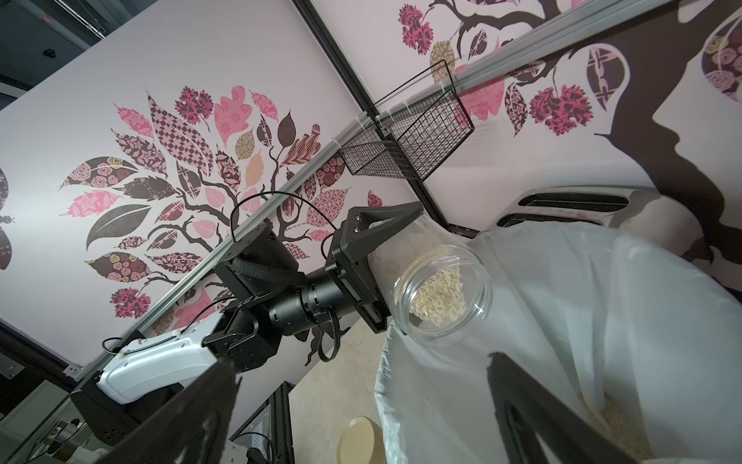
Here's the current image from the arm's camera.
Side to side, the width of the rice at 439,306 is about 4.0 cm.
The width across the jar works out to 7.7 cm.
